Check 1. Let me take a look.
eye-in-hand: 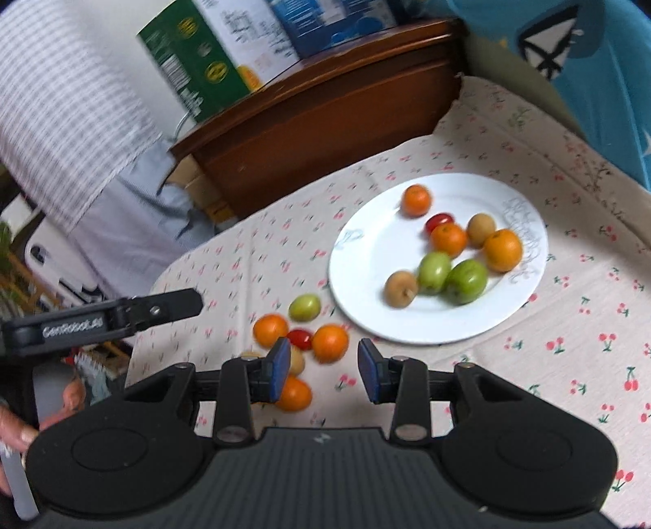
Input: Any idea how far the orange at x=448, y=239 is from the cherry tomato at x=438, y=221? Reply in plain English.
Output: It comes to 0.031 m.
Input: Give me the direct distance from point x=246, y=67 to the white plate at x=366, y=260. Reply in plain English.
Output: It's about 0.331 m.
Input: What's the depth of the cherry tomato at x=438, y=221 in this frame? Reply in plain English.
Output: 0.260 m.
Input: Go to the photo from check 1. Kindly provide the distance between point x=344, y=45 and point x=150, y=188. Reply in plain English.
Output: Estimated: 0.513 m.
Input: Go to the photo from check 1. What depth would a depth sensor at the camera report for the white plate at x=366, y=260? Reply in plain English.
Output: 0.292 m or so.
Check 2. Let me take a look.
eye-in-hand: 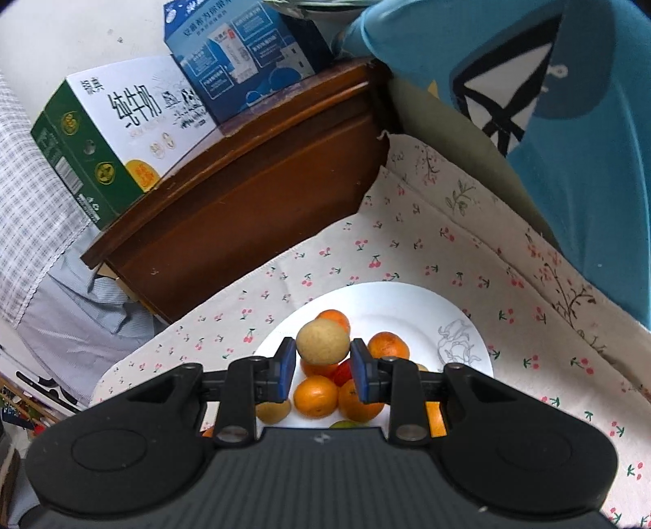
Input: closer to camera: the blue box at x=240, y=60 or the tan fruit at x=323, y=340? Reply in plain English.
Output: The tan fruit is closer.
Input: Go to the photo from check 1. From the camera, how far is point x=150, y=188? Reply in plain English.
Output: The depth is 0.597 m.
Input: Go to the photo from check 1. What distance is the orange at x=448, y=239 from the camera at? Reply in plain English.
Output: Somewhere near 0.236 m.
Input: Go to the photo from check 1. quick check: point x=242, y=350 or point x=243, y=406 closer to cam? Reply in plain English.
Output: point x=243, y=406
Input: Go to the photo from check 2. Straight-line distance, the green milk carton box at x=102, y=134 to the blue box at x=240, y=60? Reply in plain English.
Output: ~0.289 m
